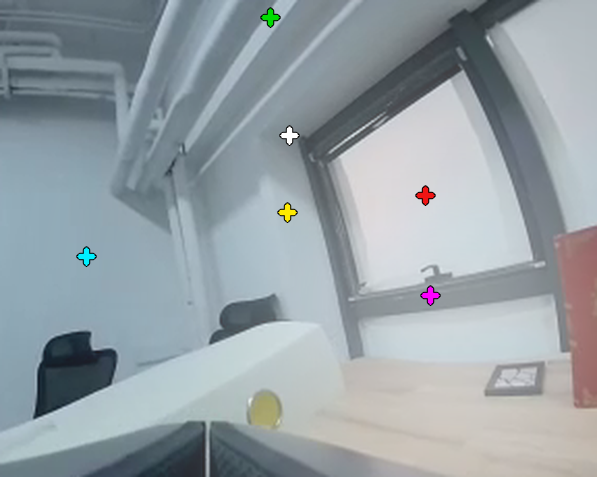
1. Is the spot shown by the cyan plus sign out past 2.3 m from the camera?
no
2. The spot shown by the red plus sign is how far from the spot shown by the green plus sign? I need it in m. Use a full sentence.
Taking depth into account, the spot shown by the green plus sign and the spot shown by the red plus sign are 0.93 m apart.
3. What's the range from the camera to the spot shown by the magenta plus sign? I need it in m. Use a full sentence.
Seen from the camera, the spot shown by the magenta plus sign lies at a depth of 1.24 m.
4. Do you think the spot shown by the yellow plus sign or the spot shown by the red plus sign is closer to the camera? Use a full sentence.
Of the two, the spot shown by the yellow plus sign and the spot shown by the red plus sign, the one nearest the camera is the spot shown by the red plus sign.
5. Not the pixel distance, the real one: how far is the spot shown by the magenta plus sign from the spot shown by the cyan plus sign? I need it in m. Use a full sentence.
distance from the spot shown by the magenta plus sign to the spot shown by the cyan plus sign is roughly 2.01 m
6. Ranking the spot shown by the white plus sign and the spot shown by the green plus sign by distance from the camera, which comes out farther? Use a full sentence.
Between the spot shown by the white plus sign and the spot shown by the green plus sign, the more distant from the lens is the spot shown by the white plus sign.
